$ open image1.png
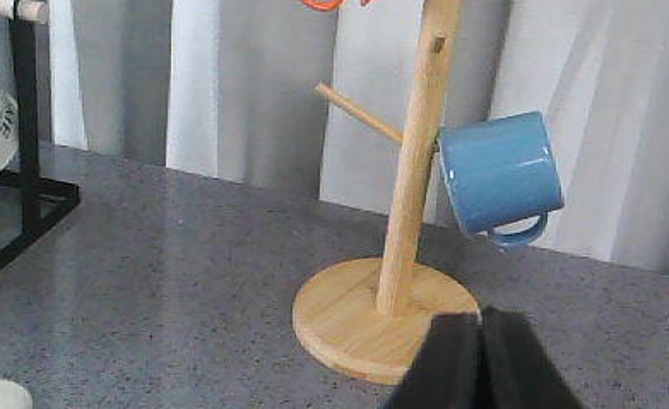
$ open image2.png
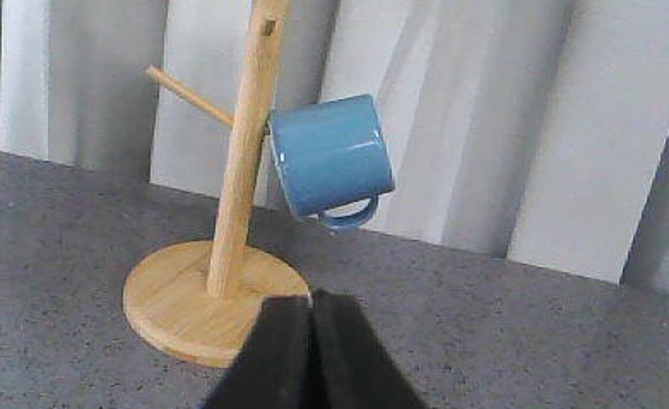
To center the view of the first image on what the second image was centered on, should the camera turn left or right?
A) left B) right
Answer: B
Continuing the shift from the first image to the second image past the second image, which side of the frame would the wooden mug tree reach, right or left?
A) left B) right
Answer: A
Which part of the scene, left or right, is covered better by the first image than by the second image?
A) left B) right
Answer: A
